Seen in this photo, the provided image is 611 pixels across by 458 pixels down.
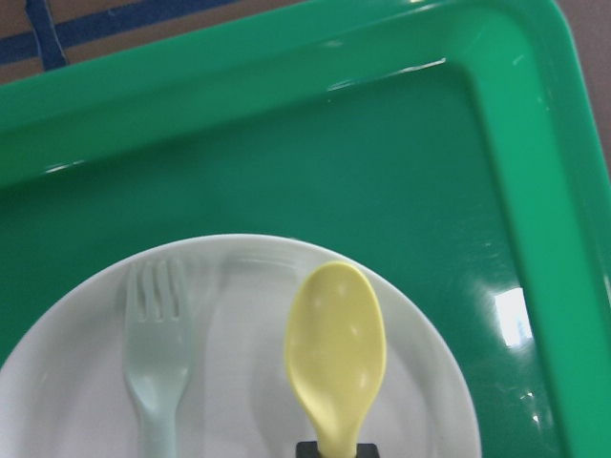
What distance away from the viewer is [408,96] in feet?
0.631

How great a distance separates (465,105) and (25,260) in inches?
7.35

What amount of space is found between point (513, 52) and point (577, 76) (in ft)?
0.080

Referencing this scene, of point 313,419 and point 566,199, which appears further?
point 566,199

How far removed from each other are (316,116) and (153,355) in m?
0.113

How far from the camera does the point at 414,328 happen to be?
0.581 feet

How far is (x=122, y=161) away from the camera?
18.4cm

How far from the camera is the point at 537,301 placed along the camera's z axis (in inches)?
7.57

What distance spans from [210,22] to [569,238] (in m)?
0.163

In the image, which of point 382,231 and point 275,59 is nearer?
point 275,59

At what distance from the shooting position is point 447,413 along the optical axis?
178 millimetres

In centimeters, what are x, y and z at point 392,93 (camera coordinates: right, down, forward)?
(1.9, -5.5, 19.2)

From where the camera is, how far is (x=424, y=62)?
18.9 centimetres

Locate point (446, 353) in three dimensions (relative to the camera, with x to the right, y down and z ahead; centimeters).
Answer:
(3.8, 4.8, 17.8)

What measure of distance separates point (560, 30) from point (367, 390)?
138mm

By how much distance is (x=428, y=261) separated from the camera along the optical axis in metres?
0.194

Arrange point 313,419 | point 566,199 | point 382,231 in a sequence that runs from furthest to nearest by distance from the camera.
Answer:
1. point 382,231
2. point 566,199
3. point 313,419

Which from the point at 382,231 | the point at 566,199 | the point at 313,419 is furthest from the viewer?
the point at 382,231

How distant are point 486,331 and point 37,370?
0.176 meters

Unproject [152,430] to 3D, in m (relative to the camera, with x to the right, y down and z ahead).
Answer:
(-0.075, 0.078, 0.178)

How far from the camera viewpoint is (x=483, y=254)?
0.638 ft

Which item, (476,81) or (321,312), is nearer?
(321,312)

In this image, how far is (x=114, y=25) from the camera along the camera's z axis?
0.606ft
